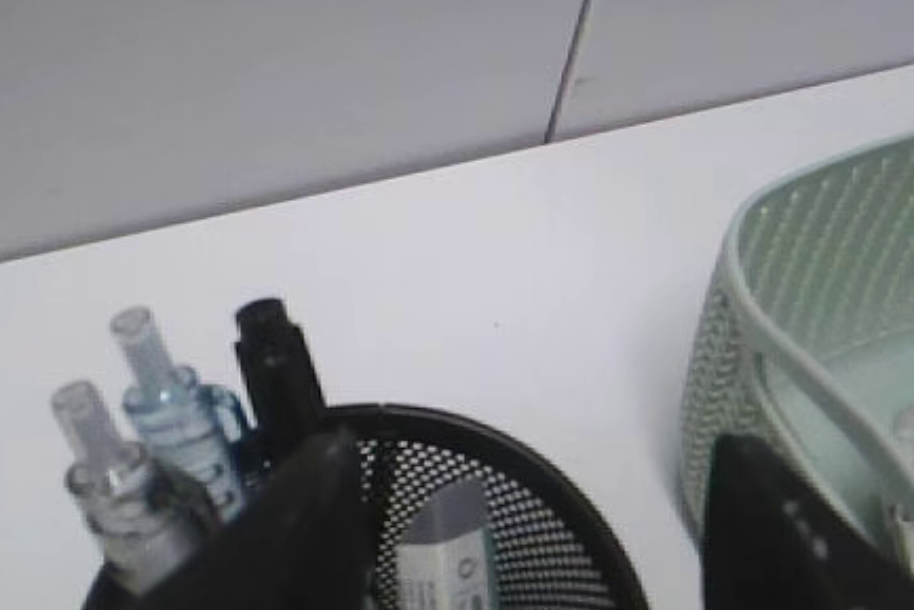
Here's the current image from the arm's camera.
**If the camera were level and pointing due north, would the basket at (x=889, y=271) be toward the east or west? Answer in JSON.**
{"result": "east"}

**If the camera rolled a half turn around its lens axis, which side of the image would the basket at (x=889, y=271) be on, left or right? Answer in JSON.**
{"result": "left"}

